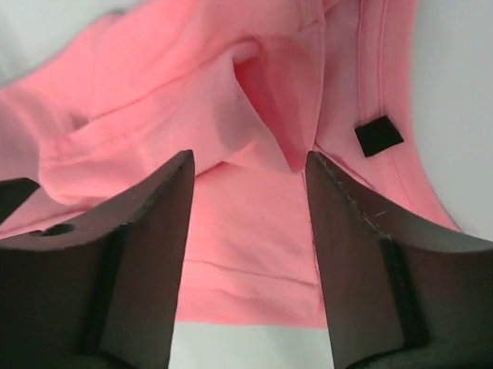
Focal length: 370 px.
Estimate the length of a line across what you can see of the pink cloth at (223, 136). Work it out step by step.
Physical span ≈ 17.9 cm
Edge pixels: (133, 8), (317, 270)
Span in the image = √((317 - 133)² + (270 - 8)²) = 320 px
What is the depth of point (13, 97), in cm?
27.8
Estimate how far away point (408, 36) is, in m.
0.155
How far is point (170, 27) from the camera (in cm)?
19.7
